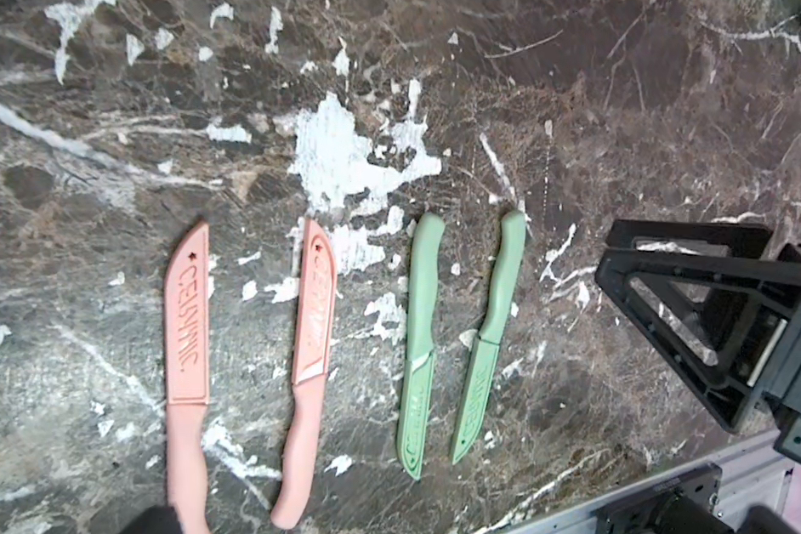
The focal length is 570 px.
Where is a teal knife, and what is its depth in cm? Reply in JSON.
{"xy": [512, 230], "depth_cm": 38.5}
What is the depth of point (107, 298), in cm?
25.8
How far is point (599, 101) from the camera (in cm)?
41.2
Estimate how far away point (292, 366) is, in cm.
31.8
